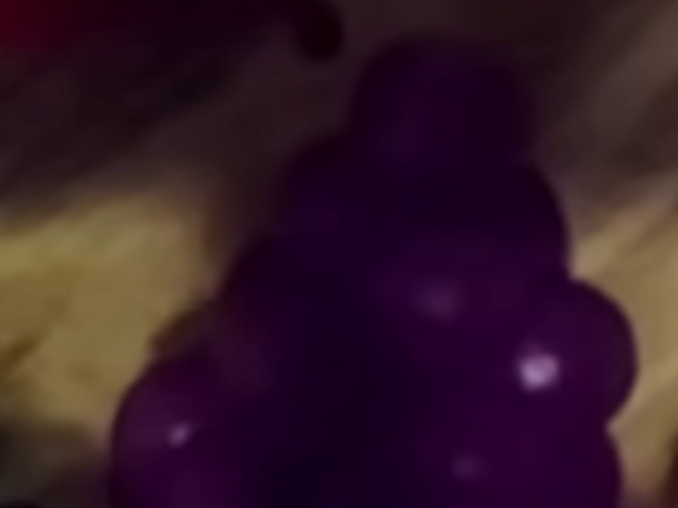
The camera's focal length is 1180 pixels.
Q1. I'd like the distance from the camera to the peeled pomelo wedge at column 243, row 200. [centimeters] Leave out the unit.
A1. not in view

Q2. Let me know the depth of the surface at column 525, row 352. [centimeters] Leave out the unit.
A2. 11.6

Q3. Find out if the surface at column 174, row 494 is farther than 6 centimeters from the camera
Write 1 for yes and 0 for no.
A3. 1

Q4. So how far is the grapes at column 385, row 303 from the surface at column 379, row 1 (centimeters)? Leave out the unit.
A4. 4.9

